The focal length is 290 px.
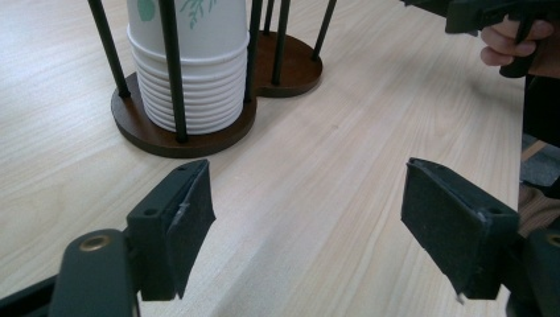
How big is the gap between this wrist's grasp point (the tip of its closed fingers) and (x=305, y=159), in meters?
0.100

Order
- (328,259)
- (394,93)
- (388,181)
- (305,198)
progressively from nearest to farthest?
(328,259)
(305,198)
(388,181)
(394,93)

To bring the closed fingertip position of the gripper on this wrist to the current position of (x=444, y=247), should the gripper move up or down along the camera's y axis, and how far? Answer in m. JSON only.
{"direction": "down", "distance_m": 0.018}

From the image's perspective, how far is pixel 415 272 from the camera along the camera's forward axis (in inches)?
6.54

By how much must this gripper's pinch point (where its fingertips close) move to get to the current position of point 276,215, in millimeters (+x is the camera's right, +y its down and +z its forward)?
(-12, 29, 64)

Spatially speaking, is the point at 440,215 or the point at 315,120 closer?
the point at 440,215

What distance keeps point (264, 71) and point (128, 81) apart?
11.3 cm

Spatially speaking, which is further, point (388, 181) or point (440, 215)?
point (388, 181)

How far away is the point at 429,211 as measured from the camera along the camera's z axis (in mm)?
84

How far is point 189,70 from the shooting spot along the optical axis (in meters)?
0.161

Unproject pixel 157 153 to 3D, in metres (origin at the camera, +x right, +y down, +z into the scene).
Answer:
(-0.081, -0.003, 0.191)

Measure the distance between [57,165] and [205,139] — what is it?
9.1cm

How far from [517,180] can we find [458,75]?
0.163 metres

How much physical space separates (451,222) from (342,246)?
10.2 centimetres

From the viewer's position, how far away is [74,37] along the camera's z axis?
0.268m

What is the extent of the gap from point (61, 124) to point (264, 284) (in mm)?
176

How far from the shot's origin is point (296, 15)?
1.269 feet

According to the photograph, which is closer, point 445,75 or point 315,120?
point 315,120

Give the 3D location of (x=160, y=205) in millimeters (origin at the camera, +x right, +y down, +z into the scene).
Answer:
(-29, 12, 69)

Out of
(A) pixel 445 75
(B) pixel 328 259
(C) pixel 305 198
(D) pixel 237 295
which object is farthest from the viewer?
(A) pixel 445 75

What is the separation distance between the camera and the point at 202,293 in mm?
141

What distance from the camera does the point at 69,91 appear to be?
21.9 centimetres

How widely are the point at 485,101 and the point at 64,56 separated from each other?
42.4cm

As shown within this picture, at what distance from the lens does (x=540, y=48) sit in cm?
27.1

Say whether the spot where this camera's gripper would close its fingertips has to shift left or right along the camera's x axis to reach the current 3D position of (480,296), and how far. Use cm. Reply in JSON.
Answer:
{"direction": "right", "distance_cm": 3.9}

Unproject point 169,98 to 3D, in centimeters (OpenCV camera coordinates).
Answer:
(-6.7, -3.6, 17.4)

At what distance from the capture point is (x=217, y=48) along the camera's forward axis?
159 millimetres
